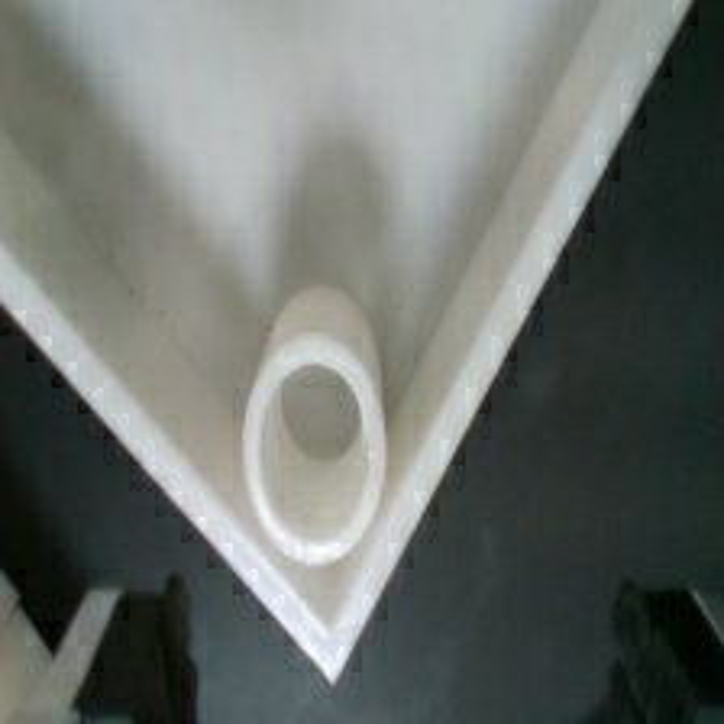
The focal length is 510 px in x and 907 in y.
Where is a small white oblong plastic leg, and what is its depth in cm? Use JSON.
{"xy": [315, 512], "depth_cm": 12.4}
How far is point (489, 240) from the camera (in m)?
0.137
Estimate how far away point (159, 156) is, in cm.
13.2
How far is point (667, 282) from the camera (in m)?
0.143
